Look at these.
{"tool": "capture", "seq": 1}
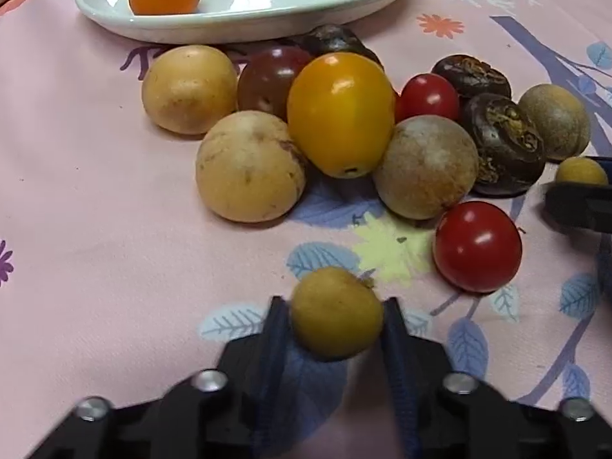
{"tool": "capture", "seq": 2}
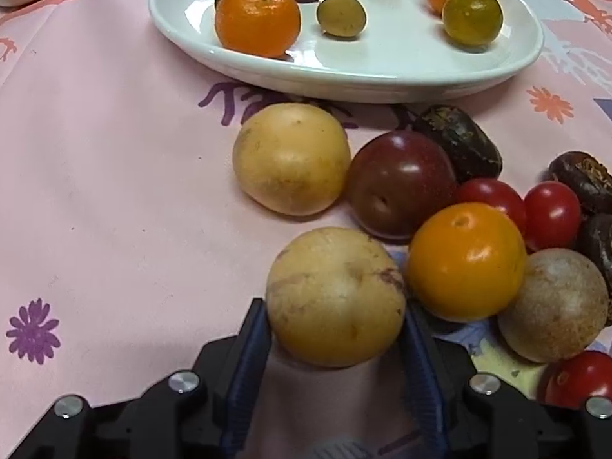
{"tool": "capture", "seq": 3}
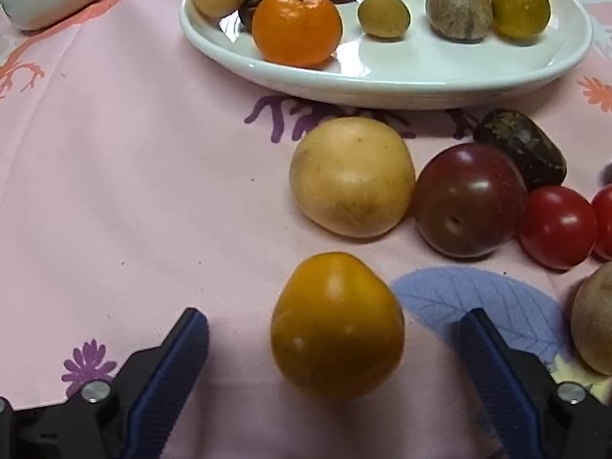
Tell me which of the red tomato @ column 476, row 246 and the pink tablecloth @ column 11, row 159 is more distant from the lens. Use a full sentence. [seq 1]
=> When the red tomato @ column 476, row 246 and the pink tablecloth @ column 11, row 159 are compared by camera distance, the farther is the pink tablecloth.
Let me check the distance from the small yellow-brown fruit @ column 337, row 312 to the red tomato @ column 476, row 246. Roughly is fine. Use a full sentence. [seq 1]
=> The distance of the small yellow-brown fruit @ column 337, row 312 from the red tomato @ column 476, row 246 is about 5cm.
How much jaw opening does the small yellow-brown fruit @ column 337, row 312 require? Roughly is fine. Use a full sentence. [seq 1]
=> The width of the small yellow-brown fruit @ column 337, row 312 is 3cm.
